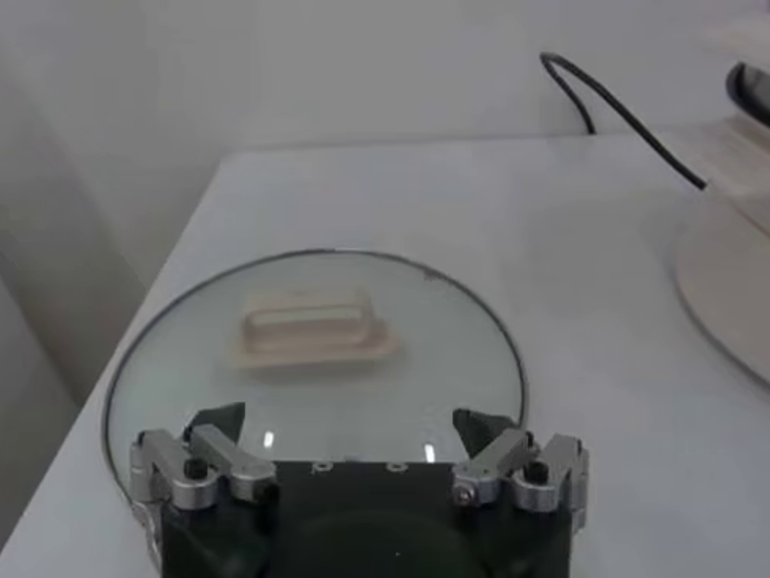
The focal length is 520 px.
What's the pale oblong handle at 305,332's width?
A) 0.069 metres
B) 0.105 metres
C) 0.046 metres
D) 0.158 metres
C
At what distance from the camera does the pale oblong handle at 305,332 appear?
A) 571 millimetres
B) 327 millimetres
B
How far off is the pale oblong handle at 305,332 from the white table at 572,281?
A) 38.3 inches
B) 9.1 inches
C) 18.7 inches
B
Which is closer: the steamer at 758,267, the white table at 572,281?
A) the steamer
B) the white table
A
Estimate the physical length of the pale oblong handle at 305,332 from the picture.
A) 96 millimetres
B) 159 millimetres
A
